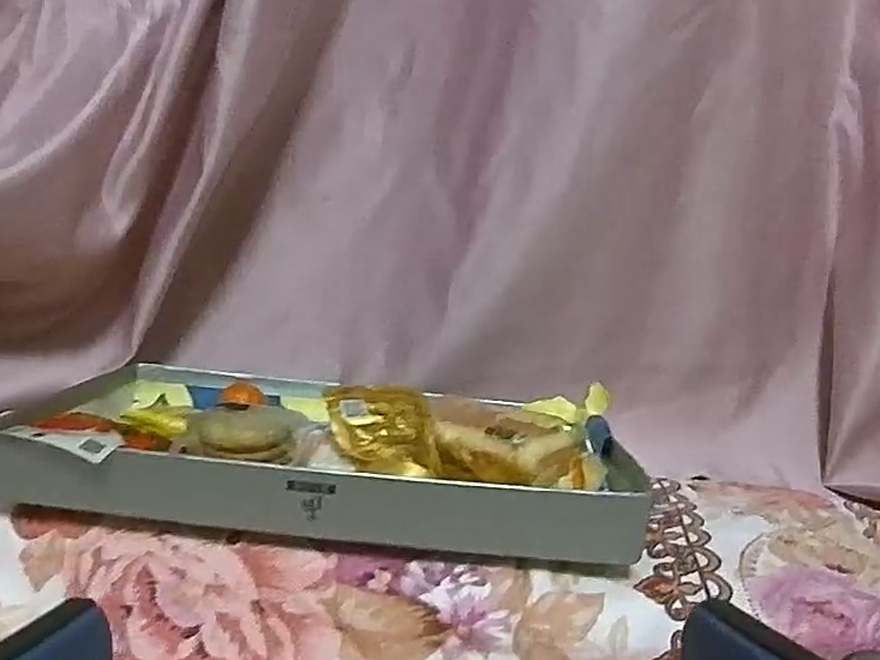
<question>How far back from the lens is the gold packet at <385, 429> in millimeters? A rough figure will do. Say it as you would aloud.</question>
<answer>four hundred thirty-three millimetres</answer>
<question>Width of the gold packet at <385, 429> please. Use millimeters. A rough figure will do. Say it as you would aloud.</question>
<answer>fifty millimetres</answer>
